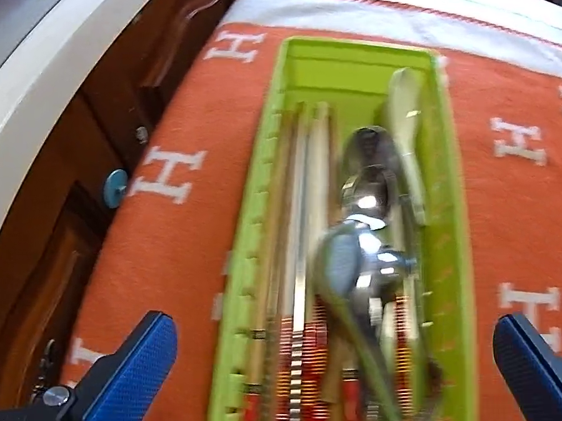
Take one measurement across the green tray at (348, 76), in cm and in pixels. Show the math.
Real size ≈ 11.8 cm
Opposite edges: (229, 272), (471, 289)
Size in the image = √((471 − 229)² + (289 − 272)²) = 243 px
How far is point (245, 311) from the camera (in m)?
0.189
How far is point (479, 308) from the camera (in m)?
0.220
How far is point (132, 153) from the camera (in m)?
0.347
